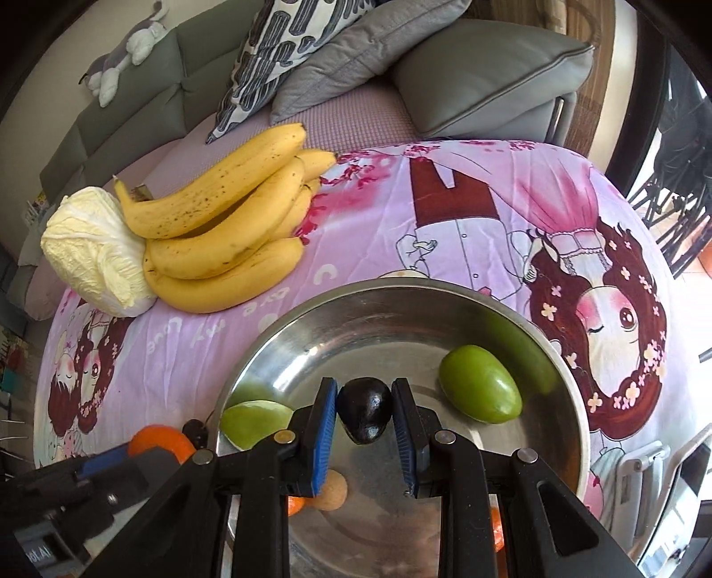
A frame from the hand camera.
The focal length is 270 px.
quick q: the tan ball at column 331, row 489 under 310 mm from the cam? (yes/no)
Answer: Yes
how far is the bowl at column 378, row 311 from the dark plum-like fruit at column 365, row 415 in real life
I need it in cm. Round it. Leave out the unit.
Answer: 9
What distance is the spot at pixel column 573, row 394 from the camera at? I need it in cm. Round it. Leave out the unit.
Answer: 12
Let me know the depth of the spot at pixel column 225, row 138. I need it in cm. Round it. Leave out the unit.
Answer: 41
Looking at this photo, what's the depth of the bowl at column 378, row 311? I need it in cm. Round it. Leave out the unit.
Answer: 18
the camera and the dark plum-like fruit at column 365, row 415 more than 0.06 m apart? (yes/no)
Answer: Yes
